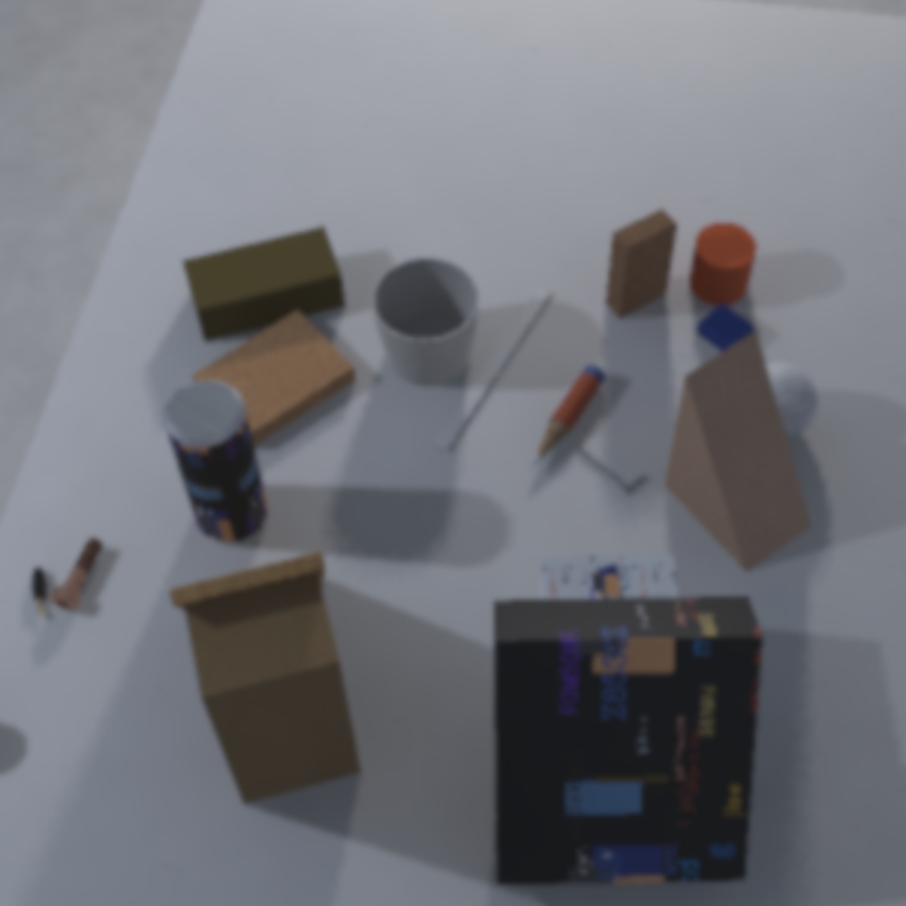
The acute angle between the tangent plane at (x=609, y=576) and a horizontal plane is 0°.
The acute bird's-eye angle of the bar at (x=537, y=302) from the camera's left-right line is 61°.
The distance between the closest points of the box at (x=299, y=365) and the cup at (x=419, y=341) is 2.6 centimeters.
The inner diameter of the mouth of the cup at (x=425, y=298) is 7.7 centimeters.
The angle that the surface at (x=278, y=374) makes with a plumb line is 90°.
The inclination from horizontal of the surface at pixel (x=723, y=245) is 0°.
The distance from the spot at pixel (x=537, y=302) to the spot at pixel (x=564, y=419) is 12.6 centimeters.
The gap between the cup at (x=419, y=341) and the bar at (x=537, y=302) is 1.4 centimeters.
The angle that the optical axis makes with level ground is 57°.
